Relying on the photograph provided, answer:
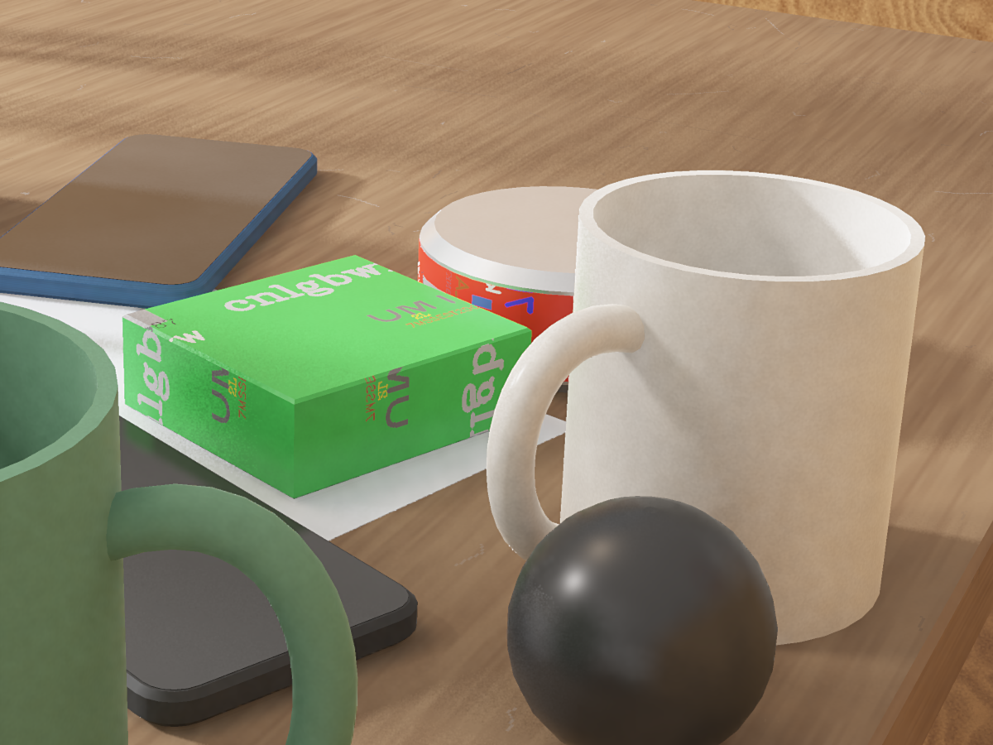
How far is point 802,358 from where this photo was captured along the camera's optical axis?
429 mm

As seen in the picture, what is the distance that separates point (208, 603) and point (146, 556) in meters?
0.03

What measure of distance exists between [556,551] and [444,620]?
72mm

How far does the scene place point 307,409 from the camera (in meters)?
0.50

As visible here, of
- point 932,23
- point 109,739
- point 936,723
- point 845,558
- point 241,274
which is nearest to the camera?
point 109,739

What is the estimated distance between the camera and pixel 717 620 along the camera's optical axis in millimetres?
383

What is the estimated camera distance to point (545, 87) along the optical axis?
0.88 metres

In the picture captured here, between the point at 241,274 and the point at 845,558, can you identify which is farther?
the point at 241,274

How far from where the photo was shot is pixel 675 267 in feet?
1.40

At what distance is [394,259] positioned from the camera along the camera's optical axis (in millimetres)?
673

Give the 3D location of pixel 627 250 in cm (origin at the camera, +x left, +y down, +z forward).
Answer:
(-2.7, -2.5, 43.5)

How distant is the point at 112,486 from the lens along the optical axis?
310mm

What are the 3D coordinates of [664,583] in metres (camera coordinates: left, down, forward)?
(-0.030, 0.038, 0.382)

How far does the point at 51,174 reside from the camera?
740mm

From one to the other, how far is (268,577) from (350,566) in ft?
0.50

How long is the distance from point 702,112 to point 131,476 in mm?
415

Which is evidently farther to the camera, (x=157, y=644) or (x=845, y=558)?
(x=845, y=558)
